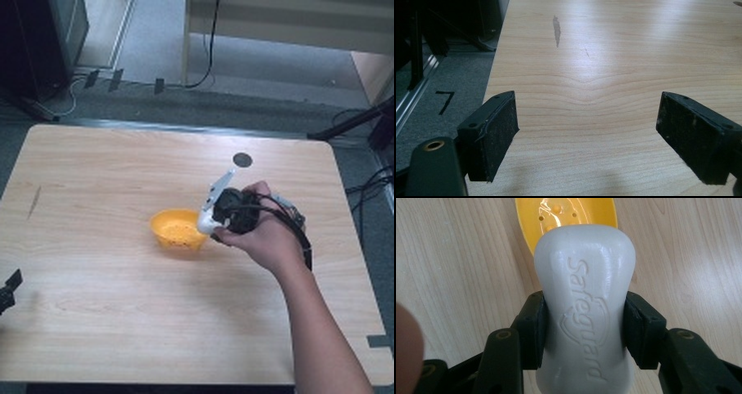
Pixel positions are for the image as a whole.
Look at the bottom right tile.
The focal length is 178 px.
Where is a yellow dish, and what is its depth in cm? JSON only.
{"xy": [567, 214], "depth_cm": 18.2}
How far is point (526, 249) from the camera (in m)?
0.182
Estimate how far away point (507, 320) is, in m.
0.176
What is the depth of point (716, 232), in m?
0.225
